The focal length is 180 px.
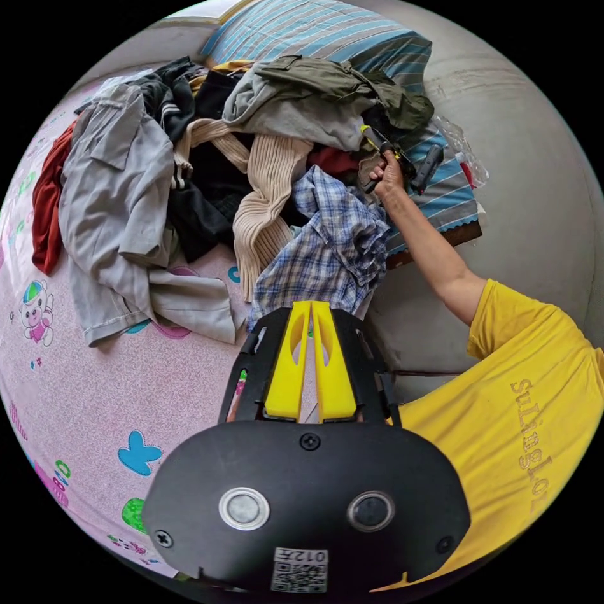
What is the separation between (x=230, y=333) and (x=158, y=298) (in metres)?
0.146

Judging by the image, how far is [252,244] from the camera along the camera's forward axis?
1.125 ft

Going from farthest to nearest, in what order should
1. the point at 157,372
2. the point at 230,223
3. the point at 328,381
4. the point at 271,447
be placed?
the point at 230,223
the point at 157,372
the point at 328,381
the point at 271,447

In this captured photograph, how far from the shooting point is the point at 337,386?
2.76 inches

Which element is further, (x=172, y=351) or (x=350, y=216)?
(x=350, y=216)

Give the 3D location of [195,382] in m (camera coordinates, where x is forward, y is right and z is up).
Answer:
(0.280, -0.200, -0.148)

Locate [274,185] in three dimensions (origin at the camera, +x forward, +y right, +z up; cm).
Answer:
(37.0, -6.5, 27.4)

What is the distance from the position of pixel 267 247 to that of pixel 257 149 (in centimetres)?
26.8

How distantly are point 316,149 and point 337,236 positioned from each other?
26.5 cm

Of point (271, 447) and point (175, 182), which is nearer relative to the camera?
point (271, 447)

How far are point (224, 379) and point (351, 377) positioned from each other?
0.321m

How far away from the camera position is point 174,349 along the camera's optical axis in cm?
27.4

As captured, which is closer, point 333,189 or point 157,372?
point 157,372

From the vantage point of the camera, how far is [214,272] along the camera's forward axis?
363 mm

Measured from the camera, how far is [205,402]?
0.278 m

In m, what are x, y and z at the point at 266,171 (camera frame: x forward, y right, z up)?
(0.365, -0.087, 0.316)

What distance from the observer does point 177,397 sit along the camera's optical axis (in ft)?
0.822

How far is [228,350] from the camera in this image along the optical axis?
338 mm

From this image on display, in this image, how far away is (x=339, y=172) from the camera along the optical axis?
0.423 meters

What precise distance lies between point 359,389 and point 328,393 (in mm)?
13

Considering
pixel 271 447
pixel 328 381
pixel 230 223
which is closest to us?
pixel 271 447

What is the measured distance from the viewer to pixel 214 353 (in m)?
0.319

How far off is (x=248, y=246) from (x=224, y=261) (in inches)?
3.19
